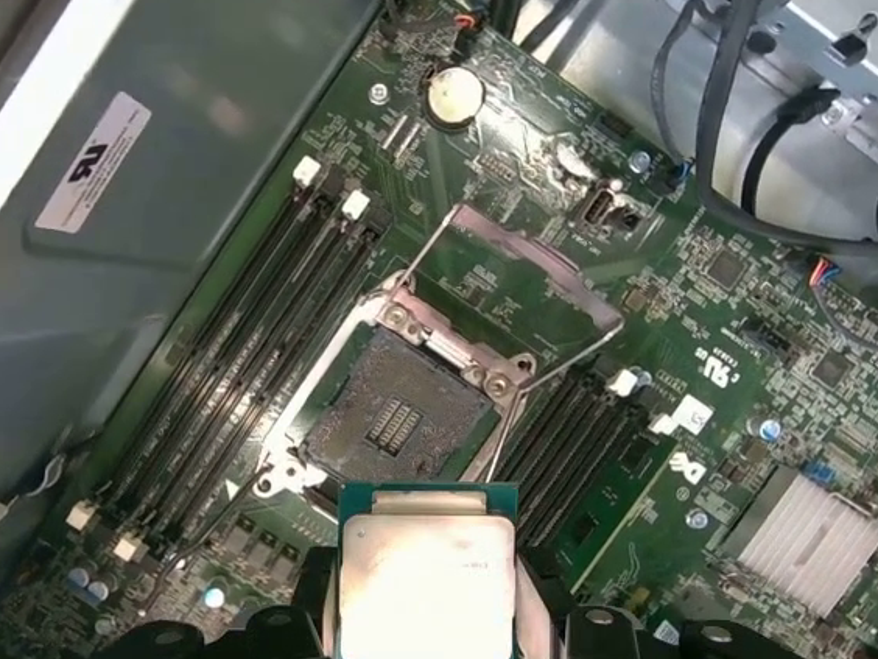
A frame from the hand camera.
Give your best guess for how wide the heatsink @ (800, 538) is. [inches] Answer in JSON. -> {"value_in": 1.9}
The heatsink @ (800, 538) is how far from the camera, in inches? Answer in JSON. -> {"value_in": 9.3}
